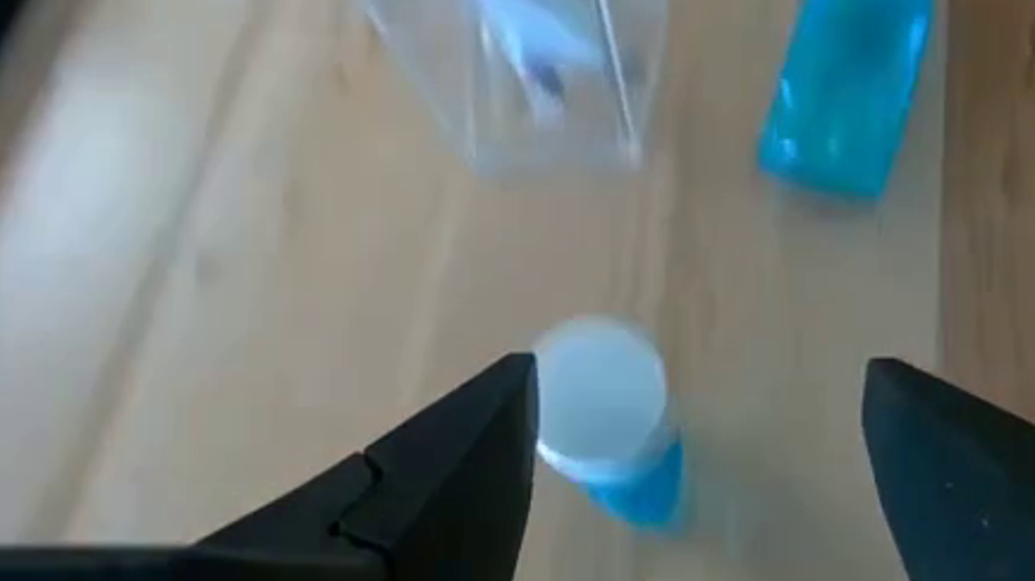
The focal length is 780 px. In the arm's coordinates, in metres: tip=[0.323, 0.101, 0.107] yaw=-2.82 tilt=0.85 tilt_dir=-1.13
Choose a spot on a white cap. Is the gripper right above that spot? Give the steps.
White cap: pixel (603, 426)
Spot straight below the gripper: (727, 532)
Gap right in the image ≈ -0.016 m
Gap up in the image ≈ 0.001 m
Image right, in the arm's axes = (cos(yaw), sin(yaw)) = (cos(-2.82), sin(-2.82)) = (-0.949, -0.316)
Image up, in the arm's axes = (-sin(yaw), cos(yaw)) = (0.316, -0.949)
Move = gap right · image right + gap up · image up = -0.016 · (-0.949, -0.316) + 0.001 · (0.316, -0.949) = (0.015, 0.004) m
Target = tip + move = (0.323, 0.101) + (0.015, 0.004) = (0.338, 0.105) m
Distance to move = √(0.015² + 0.004²) = 0.016 m
Lined up (within 0.02 m)? 0.016 < 0.02, so yes
